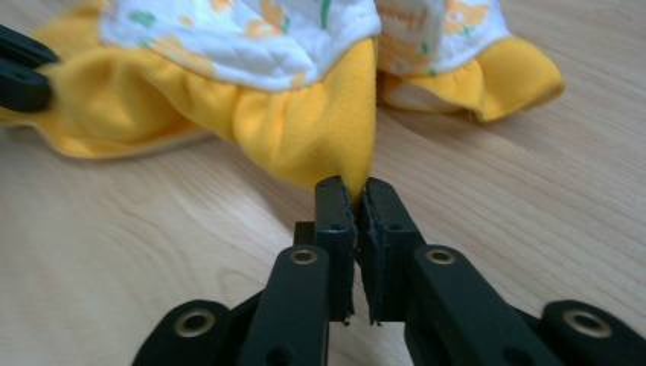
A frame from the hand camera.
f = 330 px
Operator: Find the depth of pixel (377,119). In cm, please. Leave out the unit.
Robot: 16.7
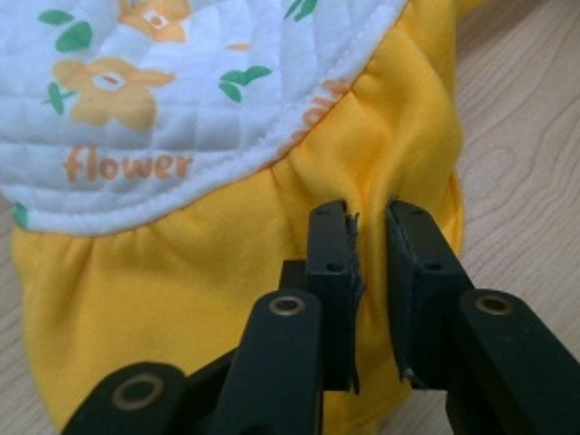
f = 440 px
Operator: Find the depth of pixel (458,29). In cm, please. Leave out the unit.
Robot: 17.0
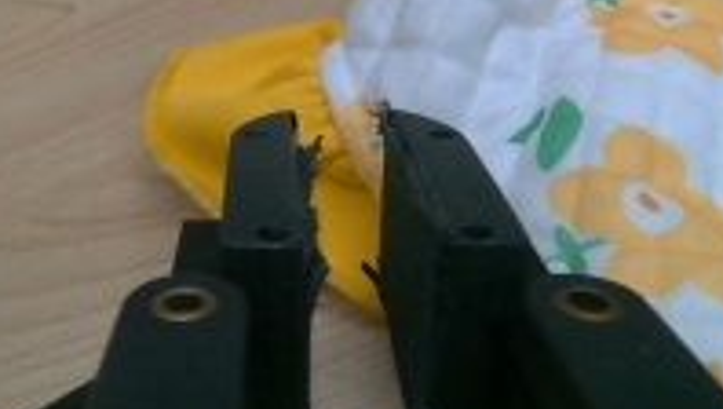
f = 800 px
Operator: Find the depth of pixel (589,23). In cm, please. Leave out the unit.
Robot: 13.8
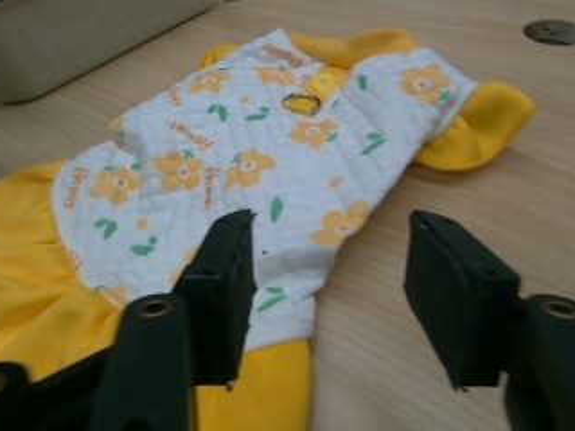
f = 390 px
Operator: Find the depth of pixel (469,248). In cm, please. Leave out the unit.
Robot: 7.7
